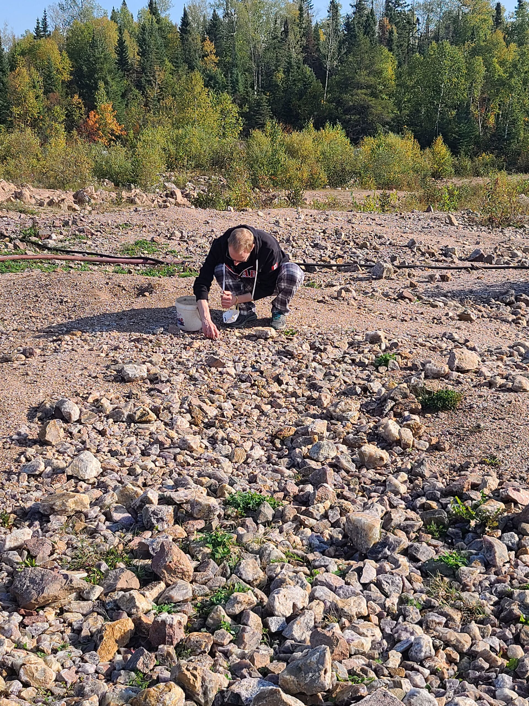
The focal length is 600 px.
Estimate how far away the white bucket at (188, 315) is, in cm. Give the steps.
Opposite edges: (185, 295), (190, 332)
Real size ≈ 29.1 cm
Size in the image = √((190 − 185)² + (332 − 295)²) = 37 px
Distance from the camera = focal length × real size ÷ size in the image = 600 × 29.1 ÷ 37 = 471.9 cm
